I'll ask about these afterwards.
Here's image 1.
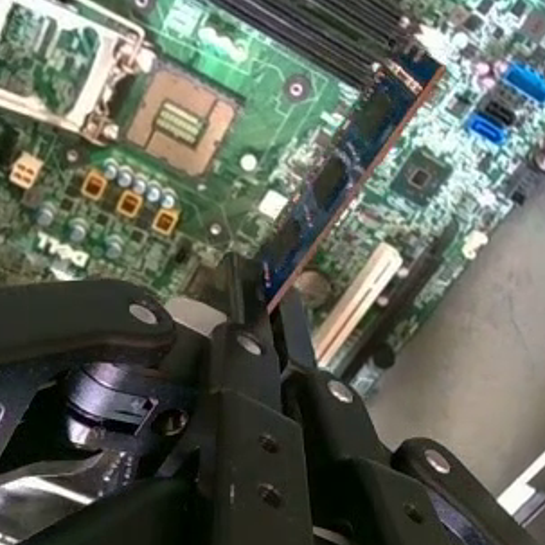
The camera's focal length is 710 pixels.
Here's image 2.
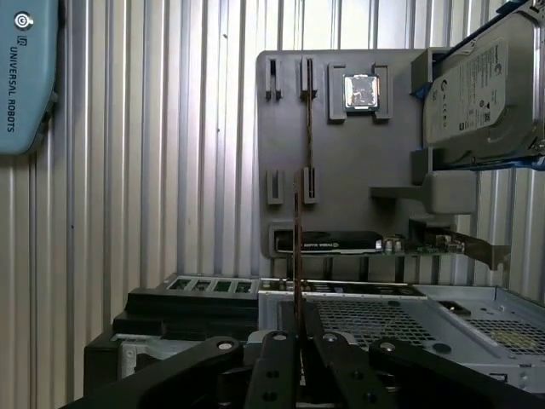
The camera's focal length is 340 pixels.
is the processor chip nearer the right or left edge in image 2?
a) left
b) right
b
